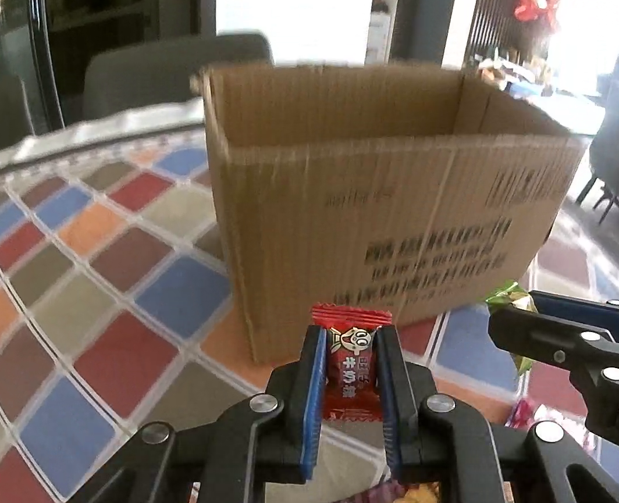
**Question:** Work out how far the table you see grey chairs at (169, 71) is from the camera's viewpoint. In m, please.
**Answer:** approximately 0.558 meters

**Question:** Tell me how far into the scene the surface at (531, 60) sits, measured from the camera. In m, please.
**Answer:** approximately 2.032 meters

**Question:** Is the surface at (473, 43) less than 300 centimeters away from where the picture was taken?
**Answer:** yes

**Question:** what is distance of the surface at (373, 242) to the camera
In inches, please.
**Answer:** approximately 6.9 inches

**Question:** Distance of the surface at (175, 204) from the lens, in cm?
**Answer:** approximately 35.6 centimeters

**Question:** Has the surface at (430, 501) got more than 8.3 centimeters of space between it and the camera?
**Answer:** yes

